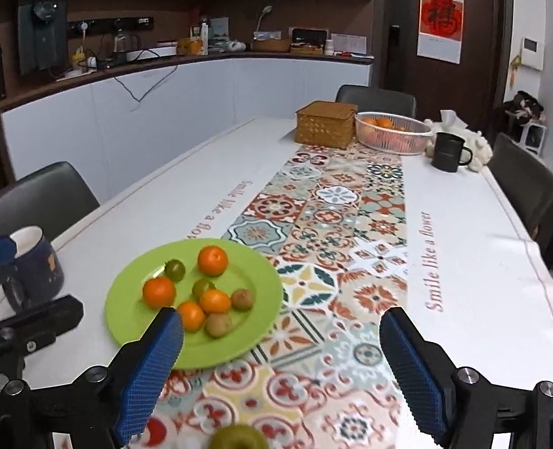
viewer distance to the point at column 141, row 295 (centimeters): 37.1
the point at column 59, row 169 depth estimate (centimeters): 54.4
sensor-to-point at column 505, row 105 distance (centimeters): 159.2
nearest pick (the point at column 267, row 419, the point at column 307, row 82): point at column 267, row 419
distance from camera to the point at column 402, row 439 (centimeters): 22.2
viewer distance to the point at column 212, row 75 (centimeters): 167.0
